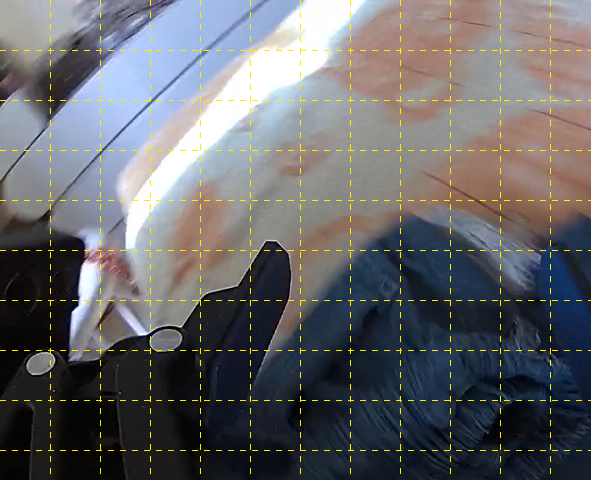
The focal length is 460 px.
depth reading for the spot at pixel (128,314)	74.8 cm.
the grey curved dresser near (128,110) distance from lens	130.3 cm.
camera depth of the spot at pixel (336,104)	45.2 cm.
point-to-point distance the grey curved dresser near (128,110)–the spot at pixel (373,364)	130.8 cm.
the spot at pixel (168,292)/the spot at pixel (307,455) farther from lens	The spot at pixel (168,292).
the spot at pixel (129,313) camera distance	75.0 cm.
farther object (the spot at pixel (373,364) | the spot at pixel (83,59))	The spot at pixel (83,59).
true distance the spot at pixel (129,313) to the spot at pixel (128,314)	0.3 cm.
